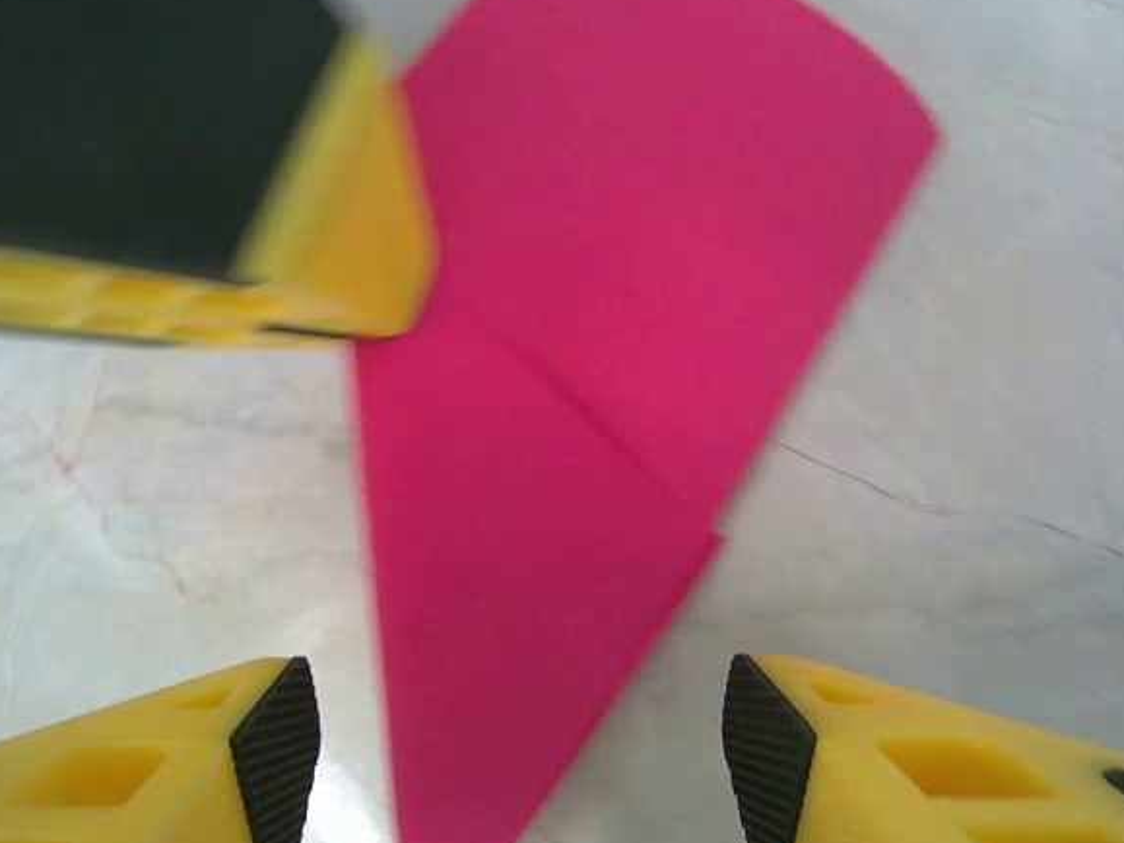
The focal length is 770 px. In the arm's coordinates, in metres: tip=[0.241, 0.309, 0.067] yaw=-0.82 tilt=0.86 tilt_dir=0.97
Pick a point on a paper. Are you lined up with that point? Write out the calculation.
Paper: pixel (668, 162)
Where the gripper would land if lowered vertically: (589, 698)
Gap right in the image ≈ 0.024 m
Gap up in the image ≈ 0.110 m
Image right, in the arm's axes = (cos(yaw), sin(yaw)) = (cos(-0.82), sin(-0.82)) = (0.682, -0.731)
Image up, in the arm's axes = (-sin(yaw), cos(yaw)) = (0.731, 0.682)
Move = gap right × image right + gap up × image up = 0.024 × (0.682, -0.731) + 0.110 × (0.731, 0.682) = (0.097, 0.057) m
Goal = tip + move = (0.241, 0.309) + (0.097, 0.057) = (0.338, 0.366) m
Distance to move = √(0.097² + 0.057²) = 0.113 m
Lined up (within 0.02 m)? 0.113 ≥ 0.02, so no
